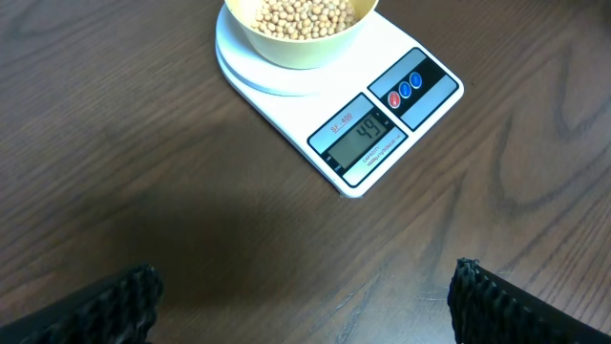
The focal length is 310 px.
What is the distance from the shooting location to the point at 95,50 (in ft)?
1.022

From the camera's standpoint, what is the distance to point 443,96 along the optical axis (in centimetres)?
26.9

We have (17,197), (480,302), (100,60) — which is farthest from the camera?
(100,60)

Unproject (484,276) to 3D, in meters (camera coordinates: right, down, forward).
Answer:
(0.047, 0.028, 0.083)

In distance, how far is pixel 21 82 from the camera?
0.297 m

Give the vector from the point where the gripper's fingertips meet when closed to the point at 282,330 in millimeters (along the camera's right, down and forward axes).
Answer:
(-17, 76, 121)

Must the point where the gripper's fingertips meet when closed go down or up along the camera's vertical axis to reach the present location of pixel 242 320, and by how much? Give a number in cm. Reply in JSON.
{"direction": "down", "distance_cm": 7.1}

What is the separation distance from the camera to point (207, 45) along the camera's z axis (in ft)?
1.024

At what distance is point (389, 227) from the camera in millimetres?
243

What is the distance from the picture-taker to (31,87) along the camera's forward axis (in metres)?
0.295

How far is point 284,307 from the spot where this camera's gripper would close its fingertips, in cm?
14.2

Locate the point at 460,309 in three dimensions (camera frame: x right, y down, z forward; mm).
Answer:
(45, 40, 90)

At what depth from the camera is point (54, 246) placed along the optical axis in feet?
0.784

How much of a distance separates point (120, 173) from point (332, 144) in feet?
0.592

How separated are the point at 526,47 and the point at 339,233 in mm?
271

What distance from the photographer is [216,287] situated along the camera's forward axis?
22.7 cm

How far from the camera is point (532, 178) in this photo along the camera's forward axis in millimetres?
258

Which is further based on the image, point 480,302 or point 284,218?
point 284,218

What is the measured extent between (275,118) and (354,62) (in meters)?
0.086

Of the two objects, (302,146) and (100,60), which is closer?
(302,146)

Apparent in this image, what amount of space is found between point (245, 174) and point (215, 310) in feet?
0.346

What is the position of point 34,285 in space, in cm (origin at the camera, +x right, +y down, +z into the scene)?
(-20.3, 8.4, 22.8)

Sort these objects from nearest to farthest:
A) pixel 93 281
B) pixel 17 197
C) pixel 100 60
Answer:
1. pixel 93 281
2. pixel 17 197
3. pixel 100 60

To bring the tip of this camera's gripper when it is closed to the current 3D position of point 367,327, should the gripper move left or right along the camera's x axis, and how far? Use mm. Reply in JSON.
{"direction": "right", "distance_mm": 43}

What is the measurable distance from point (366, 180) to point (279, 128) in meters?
0.082

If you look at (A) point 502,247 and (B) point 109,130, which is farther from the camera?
(B) point 109,130

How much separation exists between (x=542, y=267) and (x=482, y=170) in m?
0.084
